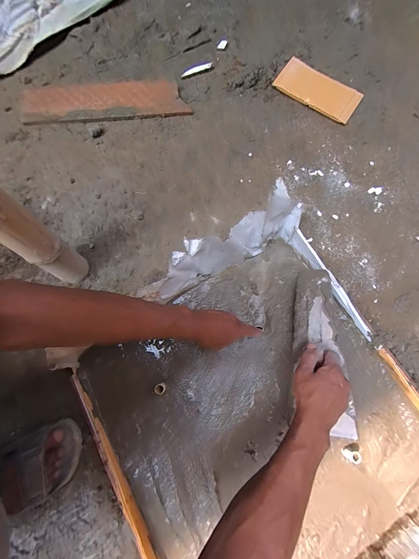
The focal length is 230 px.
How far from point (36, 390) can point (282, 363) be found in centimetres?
50.1

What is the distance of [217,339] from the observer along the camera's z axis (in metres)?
0.380

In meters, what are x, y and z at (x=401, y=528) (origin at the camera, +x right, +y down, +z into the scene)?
(0.329, 0.426, 0.396)

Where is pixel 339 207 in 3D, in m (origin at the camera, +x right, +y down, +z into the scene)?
(0.306, -0.167, 0.552)

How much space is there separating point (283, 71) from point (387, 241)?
518 mm

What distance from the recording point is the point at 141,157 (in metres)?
0.591

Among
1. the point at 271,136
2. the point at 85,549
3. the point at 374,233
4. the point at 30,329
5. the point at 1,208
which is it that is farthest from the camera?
the point at 271,136

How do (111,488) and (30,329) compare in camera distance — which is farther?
(111,488)

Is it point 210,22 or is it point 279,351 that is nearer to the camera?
point 279,351

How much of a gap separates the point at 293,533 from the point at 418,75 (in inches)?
39.66

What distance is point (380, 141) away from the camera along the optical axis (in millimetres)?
587

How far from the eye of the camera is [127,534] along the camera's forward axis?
40.6 cm

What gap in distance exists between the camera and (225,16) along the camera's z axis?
68.0 cm

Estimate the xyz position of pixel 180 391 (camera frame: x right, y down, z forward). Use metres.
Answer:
(-0.058, 0.223, 0.463)

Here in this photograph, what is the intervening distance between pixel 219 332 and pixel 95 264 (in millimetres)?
322

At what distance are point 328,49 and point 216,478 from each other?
42.72 inches

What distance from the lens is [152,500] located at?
1.378ft

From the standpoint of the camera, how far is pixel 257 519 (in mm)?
251

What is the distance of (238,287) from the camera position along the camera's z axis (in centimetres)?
51.3

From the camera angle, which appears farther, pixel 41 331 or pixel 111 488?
pixel 111 488

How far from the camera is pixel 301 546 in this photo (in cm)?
40.2

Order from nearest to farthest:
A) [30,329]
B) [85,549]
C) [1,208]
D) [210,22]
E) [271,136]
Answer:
[30,329] < [1,208] < [85,549] < [271,136] < [210,22]

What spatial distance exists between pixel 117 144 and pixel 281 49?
1.756 feet
